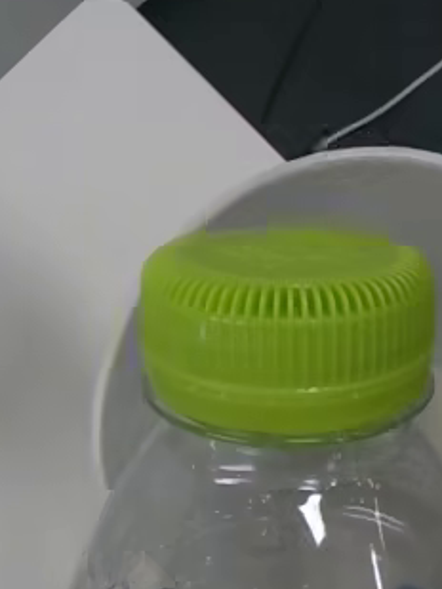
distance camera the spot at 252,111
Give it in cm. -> Around 159.2 cm.
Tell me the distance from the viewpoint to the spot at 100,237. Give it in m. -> That's 0.663 m.
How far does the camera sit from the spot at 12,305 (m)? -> The depth is 0.677 m.
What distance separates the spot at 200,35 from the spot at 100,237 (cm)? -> That's roughly 119.7 cm.
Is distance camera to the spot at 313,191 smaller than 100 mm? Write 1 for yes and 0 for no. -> 0
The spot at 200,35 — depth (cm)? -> 173.8 cm from the camera.
